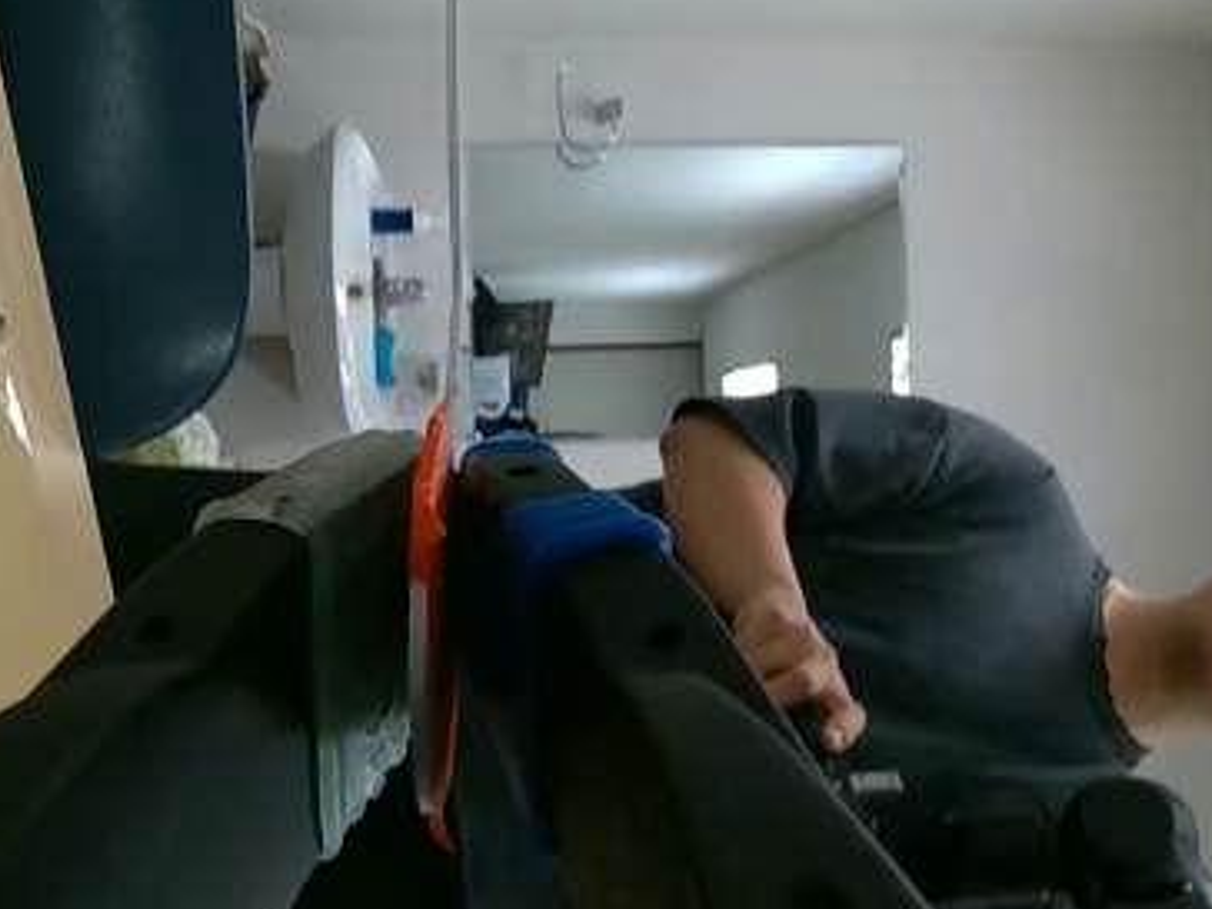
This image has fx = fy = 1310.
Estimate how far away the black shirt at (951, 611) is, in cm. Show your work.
True span ~ 38.3 cm
Opposite edges: (842, 390), (1051, 811)
Apparent span = sqrt((1051 - 842)**2 + (811 - 390)**2) = 470 px
Distance from the camera = focal length * true span / apparent span = 1310 * 38.3 / 470 = 106.8 cm
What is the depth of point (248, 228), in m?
0.614
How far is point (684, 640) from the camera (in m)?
0.089
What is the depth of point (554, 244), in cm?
310.3
